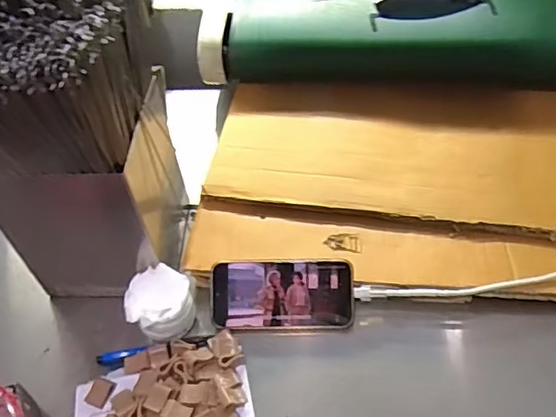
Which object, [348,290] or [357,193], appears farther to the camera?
[357,193]

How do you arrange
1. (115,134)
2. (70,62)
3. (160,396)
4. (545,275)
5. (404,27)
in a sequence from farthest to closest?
(404,27)
(545,275)
(160,396)
(115,134)
(70,62)

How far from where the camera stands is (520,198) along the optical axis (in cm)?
65.5

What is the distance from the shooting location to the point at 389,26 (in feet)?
2.502

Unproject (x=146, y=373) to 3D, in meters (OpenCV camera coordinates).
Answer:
(-0.137, 0.172, 0.560)

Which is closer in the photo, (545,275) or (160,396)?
(160,396)

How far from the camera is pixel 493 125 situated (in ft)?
2.510

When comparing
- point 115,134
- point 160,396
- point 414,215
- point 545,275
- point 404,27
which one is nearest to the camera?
point 115,134

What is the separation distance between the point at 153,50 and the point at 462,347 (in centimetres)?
76.4

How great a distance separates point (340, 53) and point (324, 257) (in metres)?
0.343

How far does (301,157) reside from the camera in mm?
683

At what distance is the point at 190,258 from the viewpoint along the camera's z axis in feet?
2.073

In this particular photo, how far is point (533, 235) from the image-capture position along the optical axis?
62.8 cm

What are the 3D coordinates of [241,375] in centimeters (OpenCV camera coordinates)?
(-3.8, 17.3, 55.8)

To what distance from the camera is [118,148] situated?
0.486 meters

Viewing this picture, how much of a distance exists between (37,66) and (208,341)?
0.330 meters

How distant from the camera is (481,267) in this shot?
604 mm

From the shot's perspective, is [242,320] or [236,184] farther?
[236,184]

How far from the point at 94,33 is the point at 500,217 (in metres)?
0.490

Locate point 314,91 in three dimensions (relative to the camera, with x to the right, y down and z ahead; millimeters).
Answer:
(59, -186, 849)

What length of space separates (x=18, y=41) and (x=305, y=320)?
0.385m

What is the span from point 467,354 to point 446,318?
0.043 m

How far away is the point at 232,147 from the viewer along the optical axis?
70.6cm
